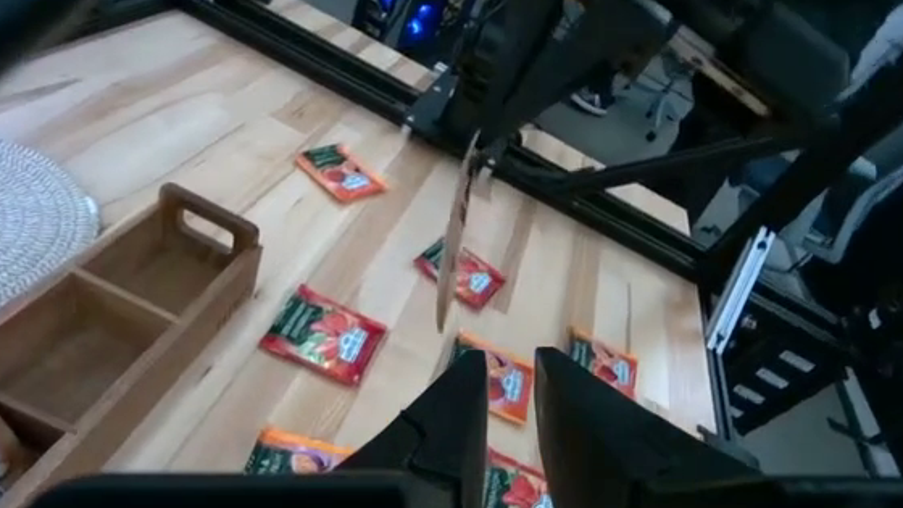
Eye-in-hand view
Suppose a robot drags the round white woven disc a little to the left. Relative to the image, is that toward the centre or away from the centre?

away from the centre

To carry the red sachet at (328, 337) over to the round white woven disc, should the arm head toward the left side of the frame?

yes

